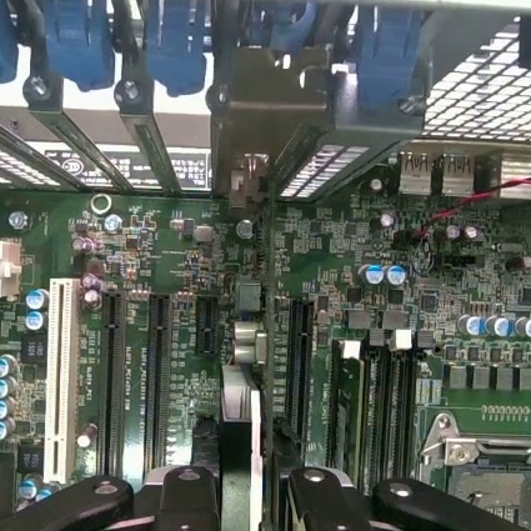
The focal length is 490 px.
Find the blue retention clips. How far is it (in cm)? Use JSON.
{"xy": [76, 35], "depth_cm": 9.3}
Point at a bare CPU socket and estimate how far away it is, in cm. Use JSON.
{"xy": [506, 474], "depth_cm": 21.9}
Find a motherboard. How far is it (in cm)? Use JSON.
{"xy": [419, 290], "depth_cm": 21.9}
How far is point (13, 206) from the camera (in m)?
0.216
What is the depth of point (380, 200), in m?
0.217
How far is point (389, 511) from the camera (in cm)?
9.5
